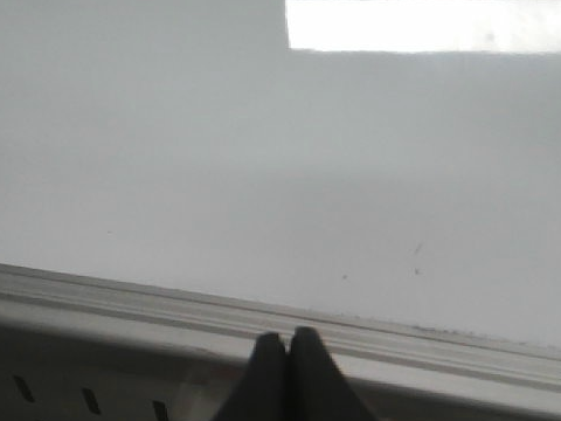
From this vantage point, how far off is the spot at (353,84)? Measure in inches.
8.3 inches

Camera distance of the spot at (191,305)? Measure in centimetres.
20.8 centimetres

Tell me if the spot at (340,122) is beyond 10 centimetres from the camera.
yes

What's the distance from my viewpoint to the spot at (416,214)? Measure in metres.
0.203 metres

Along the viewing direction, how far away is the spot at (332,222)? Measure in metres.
0.206 metres

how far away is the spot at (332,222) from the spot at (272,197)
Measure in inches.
0.9 inches

